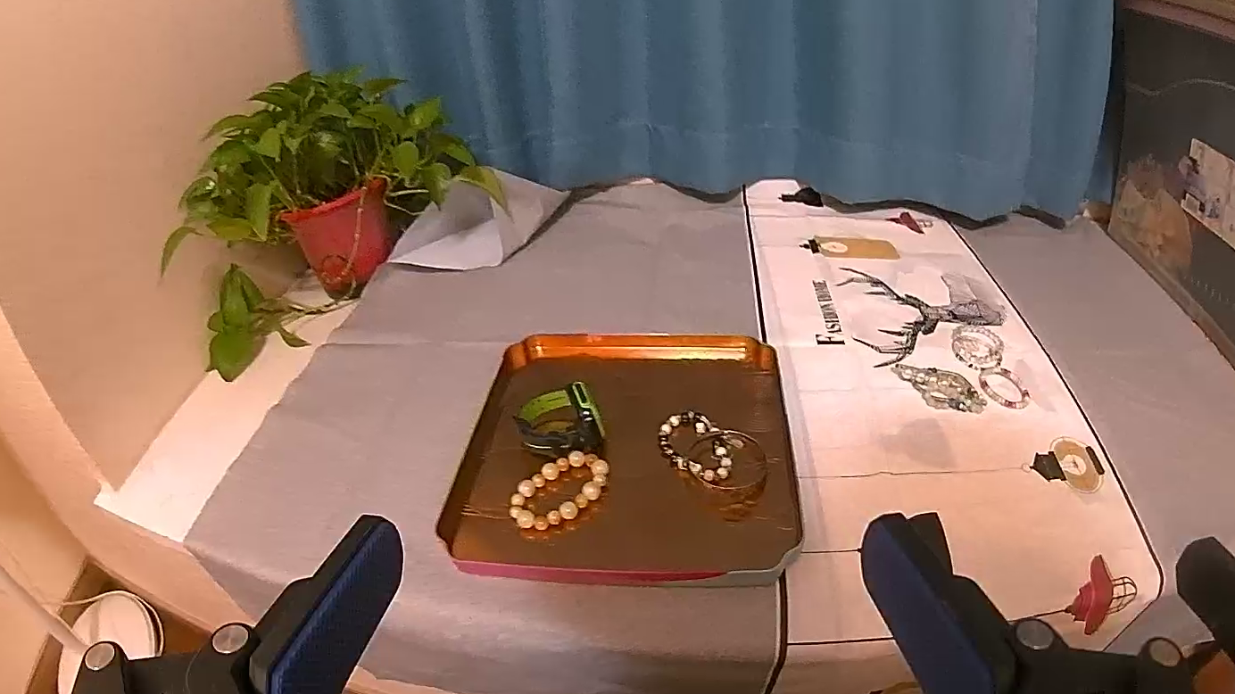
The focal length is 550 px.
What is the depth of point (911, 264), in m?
0.633
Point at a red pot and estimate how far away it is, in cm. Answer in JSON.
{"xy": [344, 237], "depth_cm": 62.1}
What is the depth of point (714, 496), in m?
0.387
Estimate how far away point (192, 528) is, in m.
0.376
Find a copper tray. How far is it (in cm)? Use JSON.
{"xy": [657, 527], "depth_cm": 37.0}
